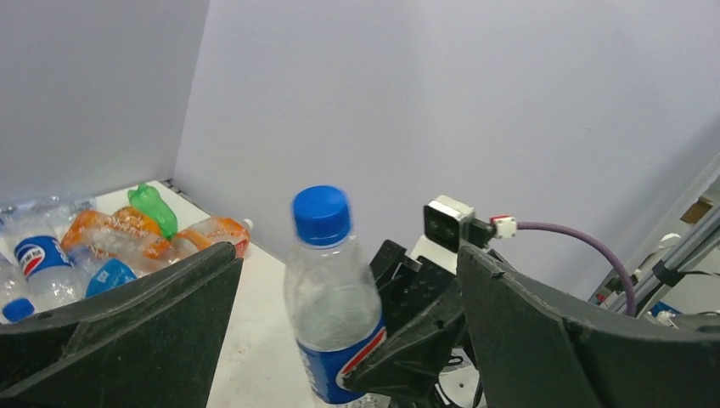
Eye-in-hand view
How far should the end effector advance along its axis to be level with the blue-capped bottle seen at column 334, row 306, in m? Just the number. Answer: 0.008
Report the distance the blue cap seen at column 321, row 212 lies ahead of the fingertips along the gripper's heading. Use m. Just the number. Answer: 0.035
Side of the blue cap seen at column 321, row 212 with respect to the end effector: left or right? Answer: left
How far does the blue-capped bottle seen at column 334, row 306 sit to either side of the jaws, in m? Just the number. Positive means left. Answer: 0.008
